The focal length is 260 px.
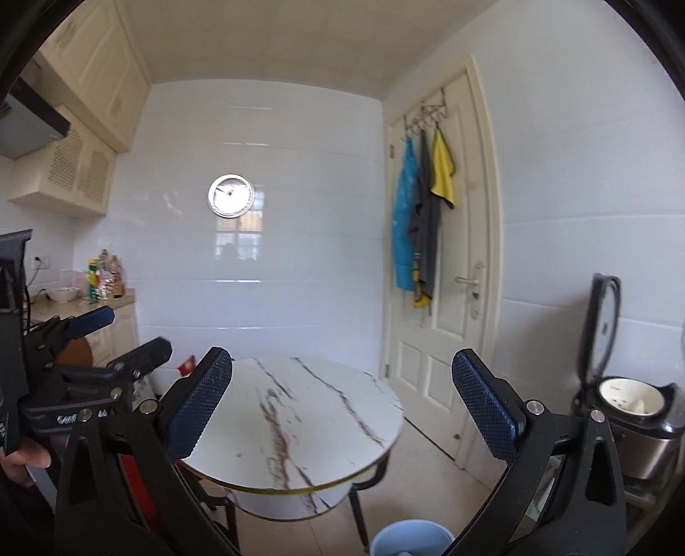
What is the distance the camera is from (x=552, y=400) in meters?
0.599

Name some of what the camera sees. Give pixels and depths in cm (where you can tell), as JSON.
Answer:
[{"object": "round white marble-patterned table", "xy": [300, 419], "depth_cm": 45.5}, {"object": "white door", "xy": [445, 265], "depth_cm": 119.0}, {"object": "rice cooker", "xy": [638, 419]}, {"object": "light blue bin", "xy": [411, 539]}]

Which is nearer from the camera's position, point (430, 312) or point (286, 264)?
point (430, 312)

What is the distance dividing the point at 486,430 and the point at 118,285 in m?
1.715

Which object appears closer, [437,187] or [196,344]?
[437,187]

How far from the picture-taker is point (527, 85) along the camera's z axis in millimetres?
592

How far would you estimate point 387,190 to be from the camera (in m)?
1.748

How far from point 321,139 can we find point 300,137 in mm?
141

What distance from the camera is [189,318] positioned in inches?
53.45

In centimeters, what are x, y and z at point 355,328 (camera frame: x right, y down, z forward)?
(9.9, 34.7, 173.9)

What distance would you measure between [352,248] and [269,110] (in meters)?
1.104

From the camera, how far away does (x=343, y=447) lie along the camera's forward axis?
1.217 ft

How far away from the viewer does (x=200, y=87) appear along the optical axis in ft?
4.208

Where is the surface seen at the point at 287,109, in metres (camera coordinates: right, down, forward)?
(-0.364, -1.132, 1.510)

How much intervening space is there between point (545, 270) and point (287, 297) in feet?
4.394

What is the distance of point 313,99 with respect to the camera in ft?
5.152

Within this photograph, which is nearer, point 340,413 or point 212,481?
point 212,481

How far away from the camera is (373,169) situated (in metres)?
1.743
